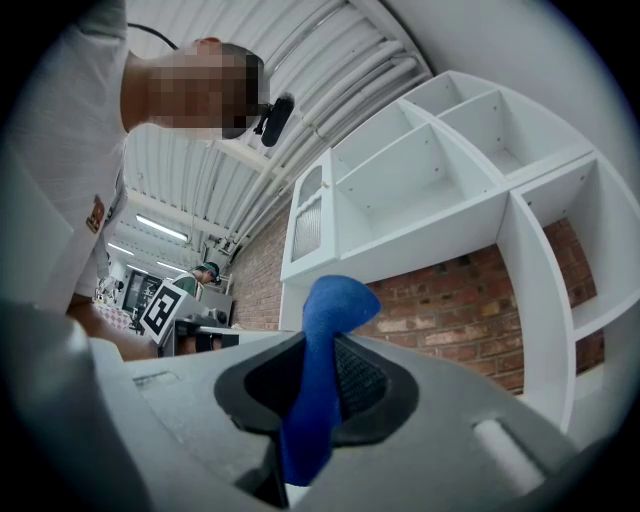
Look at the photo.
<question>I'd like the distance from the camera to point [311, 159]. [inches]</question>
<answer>Estimated at 52.6 inches.</answer>
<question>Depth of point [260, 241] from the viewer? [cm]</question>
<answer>About 216.2 centimeters.</answer>
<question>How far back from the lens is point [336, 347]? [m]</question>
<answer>0.095 meters or so.</answer>
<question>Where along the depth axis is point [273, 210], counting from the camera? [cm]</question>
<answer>The camera is 199.0 centimeters from point [273, 210].</answer>
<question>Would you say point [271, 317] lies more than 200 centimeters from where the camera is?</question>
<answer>no</answer>
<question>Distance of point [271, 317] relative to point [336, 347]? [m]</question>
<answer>About 1.294 meters apart.</answer>
